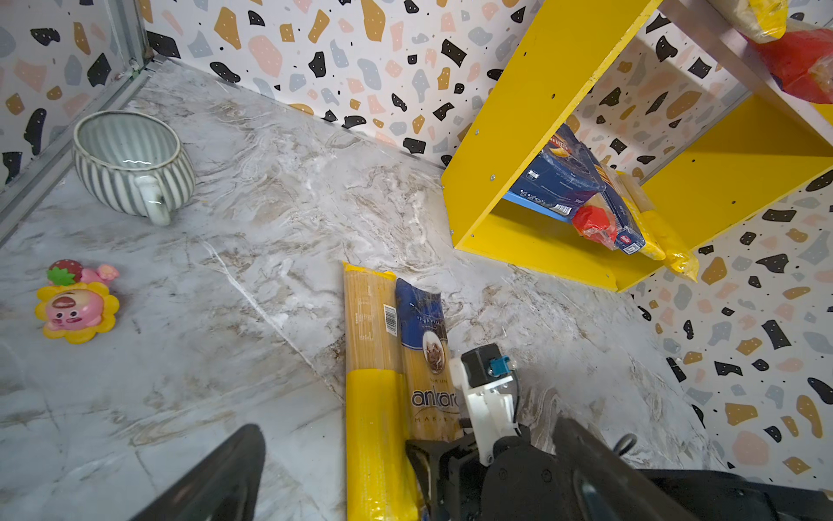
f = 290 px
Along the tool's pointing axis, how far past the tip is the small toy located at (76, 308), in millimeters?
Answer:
161 millimeters
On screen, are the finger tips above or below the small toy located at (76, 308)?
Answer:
below
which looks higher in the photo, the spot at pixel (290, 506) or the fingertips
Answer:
the fingertips
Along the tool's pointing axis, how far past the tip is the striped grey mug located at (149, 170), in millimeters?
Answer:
261 millimeters
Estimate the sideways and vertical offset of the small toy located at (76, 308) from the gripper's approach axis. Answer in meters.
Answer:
left by 0.293 meters, down by 0.052 meters
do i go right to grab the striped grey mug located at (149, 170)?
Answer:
nope
